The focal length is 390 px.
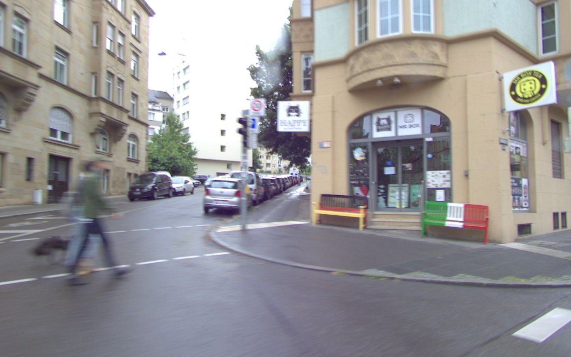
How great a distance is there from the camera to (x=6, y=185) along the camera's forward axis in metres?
18.1

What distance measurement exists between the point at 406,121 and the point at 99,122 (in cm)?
2090

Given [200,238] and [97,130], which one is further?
[97,130]

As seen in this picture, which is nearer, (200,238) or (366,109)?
(200,238)

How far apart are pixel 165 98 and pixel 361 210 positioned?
7314 cm

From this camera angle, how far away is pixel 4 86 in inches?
705

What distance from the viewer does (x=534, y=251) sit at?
29.3ft

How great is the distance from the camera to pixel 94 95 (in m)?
25.3

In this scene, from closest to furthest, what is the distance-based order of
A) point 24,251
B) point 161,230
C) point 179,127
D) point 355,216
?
point 24,251 → point 161,230 → point 355,216 → point 179,127

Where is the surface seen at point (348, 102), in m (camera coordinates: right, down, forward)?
(1.97, -2.29, 12.46)

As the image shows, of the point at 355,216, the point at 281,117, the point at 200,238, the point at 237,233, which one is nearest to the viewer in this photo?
the point at 200,238

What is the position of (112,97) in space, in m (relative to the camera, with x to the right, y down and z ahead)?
(-12.38, -5.59, 26.86)

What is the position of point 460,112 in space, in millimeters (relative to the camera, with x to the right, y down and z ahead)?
(4742, -1739, 11071)

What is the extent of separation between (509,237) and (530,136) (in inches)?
166

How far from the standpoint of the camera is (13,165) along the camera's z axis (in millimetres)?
18446

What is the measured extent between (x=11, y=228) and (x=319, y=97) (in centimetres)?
1002

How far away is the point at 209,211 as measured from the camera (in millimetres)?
15631

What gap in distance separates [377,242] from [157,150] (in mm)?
50209

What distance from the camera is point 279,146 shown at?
32.5 m

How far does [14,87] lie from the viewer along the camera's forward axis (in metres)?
18.5

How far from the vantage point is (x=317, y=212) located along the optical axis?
1254 cm

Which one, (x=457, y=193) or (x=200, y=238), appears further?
(x=457, y=193)

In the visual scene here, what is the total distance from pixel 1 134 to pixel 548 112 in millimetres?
22556
